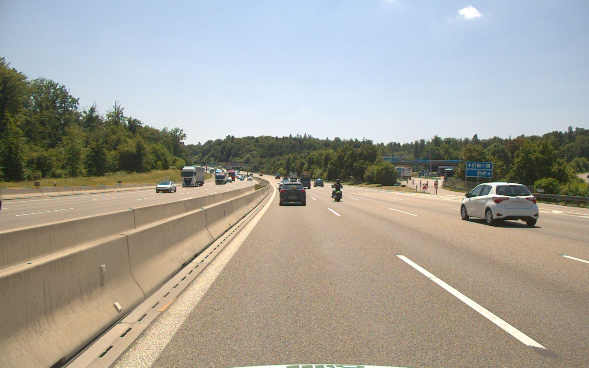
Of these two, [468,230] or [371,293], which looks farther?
[468,230]

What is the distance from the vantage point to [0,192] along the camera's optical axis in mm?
22916

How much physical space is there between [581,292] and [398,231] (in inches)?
326

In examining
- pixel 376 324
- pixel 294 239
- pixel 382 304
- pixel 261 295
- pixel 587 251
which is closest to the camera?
pixel 376 324

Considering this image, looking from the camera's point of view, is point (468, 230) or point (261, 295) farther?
point (468, 230)

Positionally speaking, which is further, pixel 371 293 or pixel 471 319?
pixel 371 293

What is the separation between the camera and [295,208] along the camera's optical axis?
88.6 feet

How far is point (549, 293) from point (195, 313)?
15.9 feet

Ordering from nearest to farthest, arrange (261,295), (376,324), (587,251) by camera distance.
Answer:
(376,324)
(261,295)
(587,251)

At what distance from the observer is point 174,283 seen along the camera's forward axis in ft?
24.2

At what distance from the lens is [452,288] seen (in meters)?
7.16

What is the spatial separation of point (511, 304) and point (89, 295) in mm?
4968

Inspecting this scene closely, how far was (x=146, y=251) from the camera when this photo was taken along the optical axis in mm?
7027

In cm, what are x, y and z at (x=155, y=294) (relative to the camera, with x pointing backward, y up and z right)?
(-660, -144, -191)

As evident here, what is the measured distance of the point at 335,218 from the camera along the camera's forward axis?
2029 centimetres

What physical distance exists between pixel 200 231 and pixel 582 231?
11810 mm

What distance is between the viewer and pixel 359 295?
6725mm

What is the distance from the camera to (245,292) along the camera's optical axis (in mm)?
6967

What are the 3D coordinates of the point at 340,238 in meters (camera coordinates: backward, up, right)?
(-13.34, -1.48, 1.10)

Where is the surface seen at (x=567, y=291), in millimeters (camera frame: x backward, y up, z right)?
(-6916, -1475, 3748)

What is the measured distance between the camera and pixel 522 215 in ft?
52.6

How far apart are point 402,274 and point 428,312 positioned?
8.40ft

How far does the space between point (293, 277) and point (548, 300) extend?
365cm
